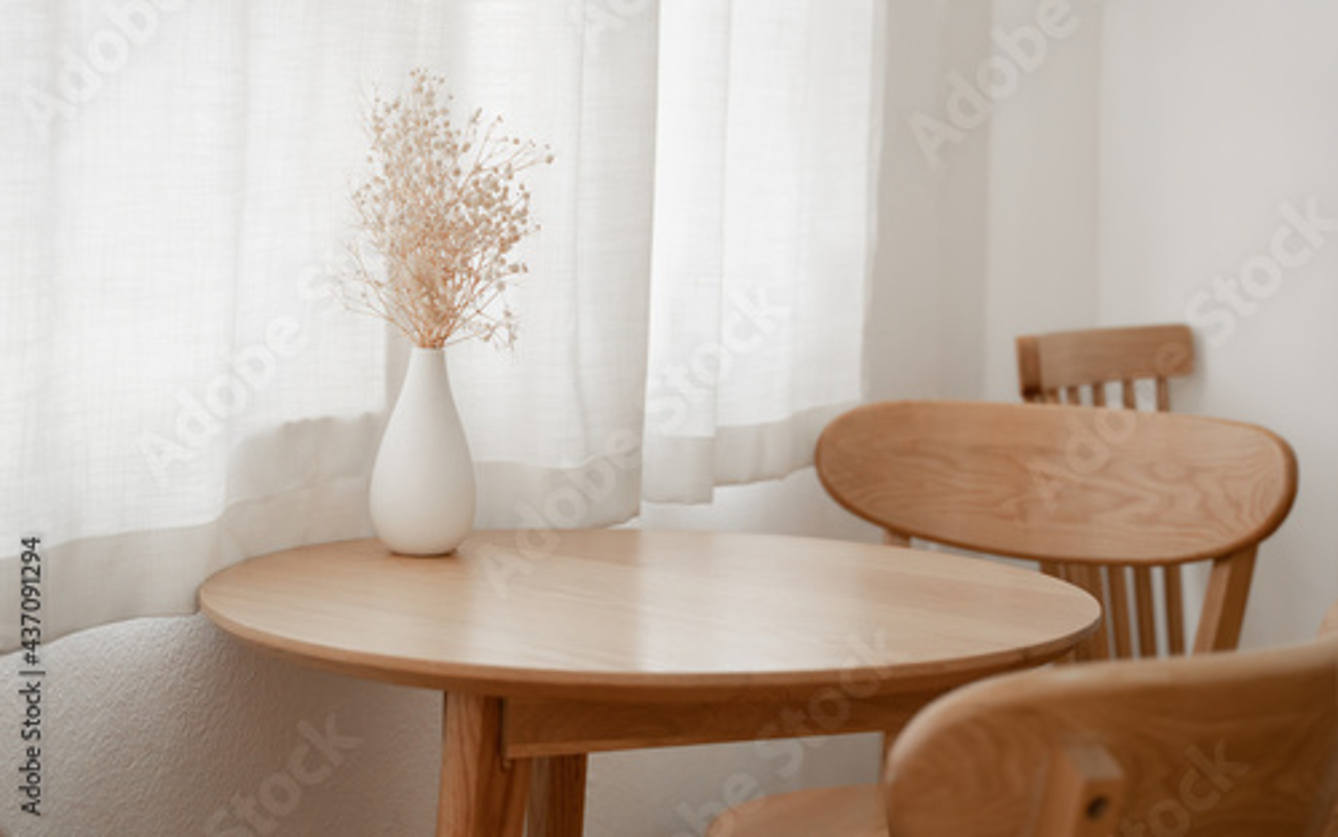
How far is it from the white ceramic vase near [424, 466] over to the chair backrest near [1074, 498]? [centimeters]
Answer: 71.9 cm
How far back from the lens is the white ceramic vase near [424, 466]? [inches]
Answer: 80.2 in
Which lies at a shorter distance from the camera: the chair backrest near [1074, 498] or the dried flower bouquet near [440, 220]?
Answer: The dried flower bouquet
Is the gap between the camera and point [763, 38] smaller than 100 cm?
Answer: Nope
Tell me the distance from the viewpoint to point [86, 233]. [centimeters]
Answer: 190.8 cm
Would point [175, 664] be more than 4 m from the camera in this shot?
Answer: Nope
